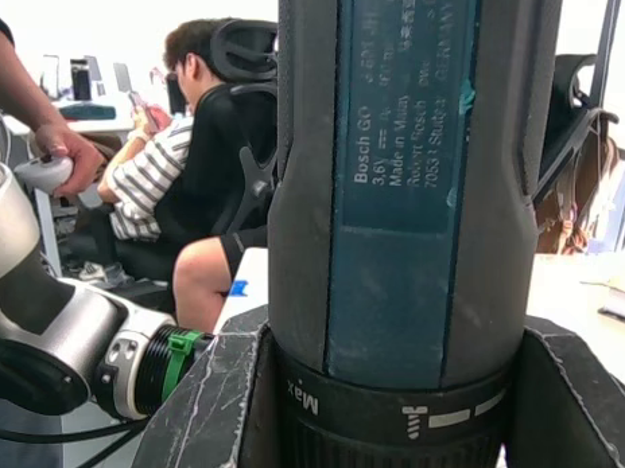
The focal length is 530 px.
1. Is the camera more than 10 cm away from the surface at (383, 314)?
No.
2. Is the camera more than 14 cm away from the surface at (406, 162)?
No.
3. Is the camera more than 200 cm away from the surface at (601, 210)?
No.
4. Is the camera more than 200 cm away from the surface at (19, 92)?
No.
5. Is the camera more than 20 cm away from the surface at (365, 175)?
No.
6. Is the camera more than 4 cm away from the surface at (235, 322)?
Yes.
